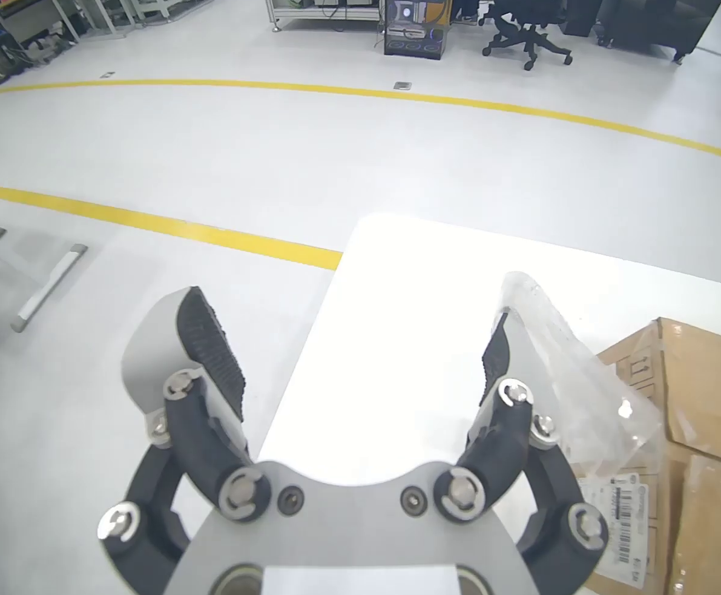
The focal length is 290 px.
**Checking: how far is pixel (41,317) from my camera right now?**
From where the picture was taken, pixel (41,317) is about 1.159 m away.

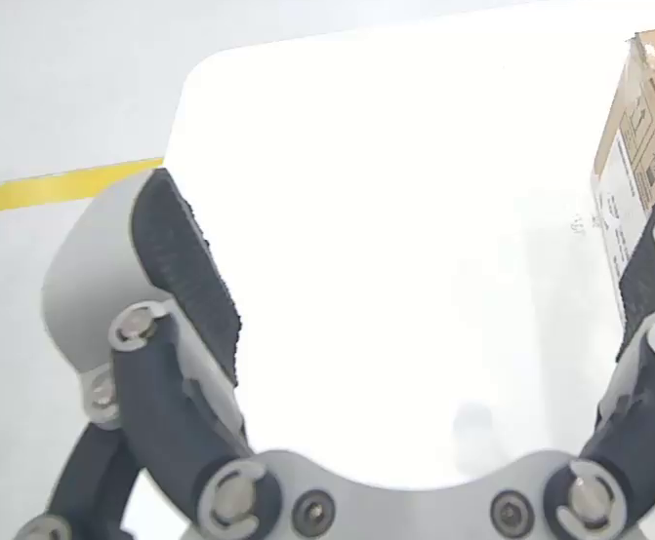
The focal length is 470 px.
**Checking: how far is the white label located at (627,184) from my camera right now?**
From where the picture was taken, the white label located at (627,184) is about 0.274 m away.

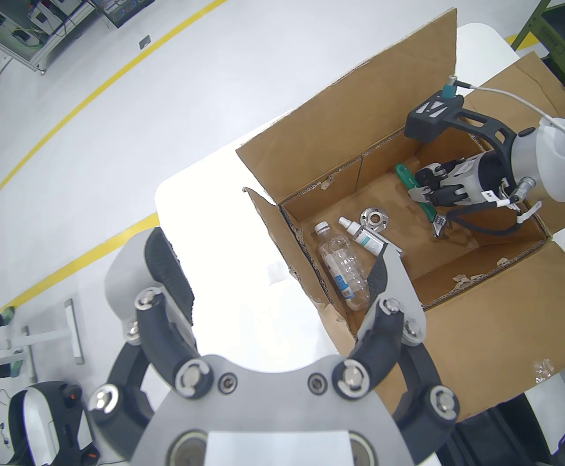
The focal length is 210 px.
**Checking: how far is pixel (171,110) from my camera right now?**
From where the picture was taken, pixel (171,110) is about 1.465 m away.

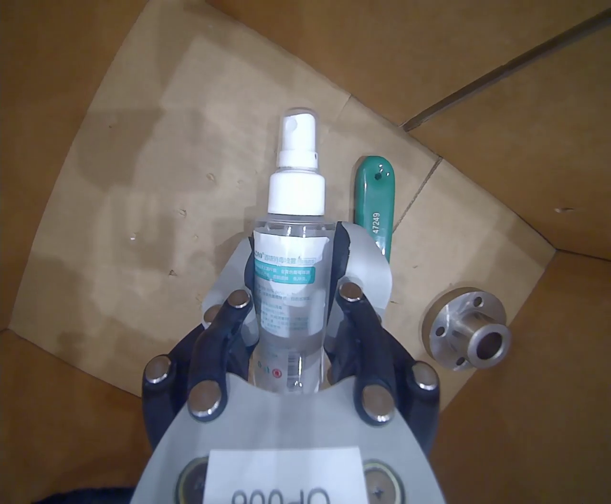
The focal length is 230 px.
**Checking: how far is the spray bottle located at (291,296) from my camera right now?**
From where the picture was taken, the spray bottle located at (291,296) is about 0.113 m away.

